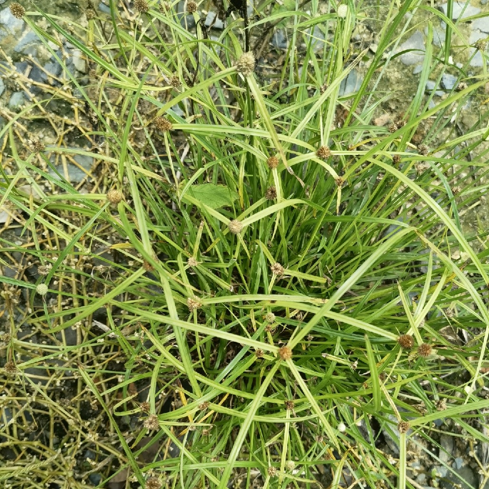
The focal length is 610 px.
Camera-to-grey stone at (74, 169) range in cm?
About 53.5 centimetres
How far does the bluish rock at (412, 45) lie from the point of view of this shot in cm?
About 58.4 centimetres
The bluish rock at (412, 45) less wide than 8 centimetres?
Yes
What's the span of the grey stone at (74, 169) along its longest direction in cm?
About 3.7 centimetres
